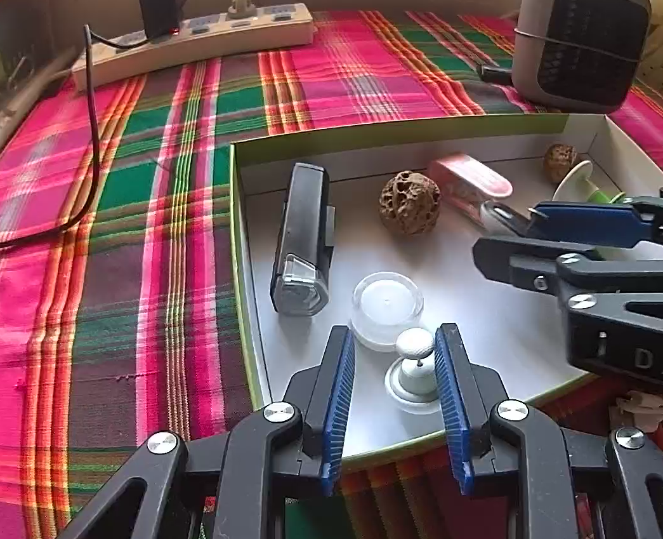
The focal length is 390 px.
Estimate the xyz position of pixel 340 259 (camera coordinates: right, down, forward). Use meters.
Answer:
(0.004, -0.005, 0.177)

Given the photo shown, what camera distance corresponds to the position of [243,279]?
0.143 meters

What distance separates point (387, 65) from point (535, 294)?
0.808 ft

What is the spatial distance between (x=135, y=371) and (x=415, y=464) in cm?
11.6

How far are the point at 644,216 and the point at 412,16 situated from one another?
1.375 ft

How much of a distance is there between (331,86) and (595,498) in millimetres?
294

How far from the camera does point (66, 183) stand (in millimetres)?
218

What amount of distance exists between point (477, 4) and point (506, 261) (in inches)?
20.43

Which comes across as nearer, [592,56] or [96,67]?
[592,56]

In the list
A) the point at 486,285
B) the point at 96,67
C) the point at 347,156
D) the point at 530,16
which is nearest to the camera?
the point at 486,285

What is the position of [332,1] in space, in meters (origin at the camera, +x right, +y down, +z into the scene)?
(-0.012, -0.361, 0.443)

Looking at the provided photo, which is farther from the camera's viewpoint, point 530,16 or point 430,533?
point 530,16

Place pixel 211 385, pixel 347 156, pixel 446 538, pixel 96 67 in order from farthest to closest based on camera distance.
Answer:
pixel 96 67 → pixel 347 156 → pixel 211 385 → pixel 446 538

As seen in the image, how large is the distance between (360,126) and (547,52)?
0.178 m

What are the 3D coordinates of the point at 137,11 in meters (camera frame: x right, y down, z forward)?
(-0.287, -0.342, 0.407)

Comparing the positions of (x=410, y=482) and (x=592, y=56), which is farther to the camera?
(x=592, y=56)

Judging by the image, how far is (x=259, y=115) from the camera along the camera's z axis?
0.831ft

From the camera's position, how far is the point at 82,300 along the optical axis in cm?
16.7

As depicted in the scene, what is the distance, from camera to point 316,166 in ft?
0.583

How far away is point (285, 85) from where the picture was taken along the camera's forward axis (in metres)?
0.279

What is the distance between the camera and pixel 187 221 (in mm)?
196

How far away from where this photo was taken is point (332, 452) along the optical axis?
79mm

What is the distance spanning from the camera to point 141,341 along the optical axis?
15.6 cm
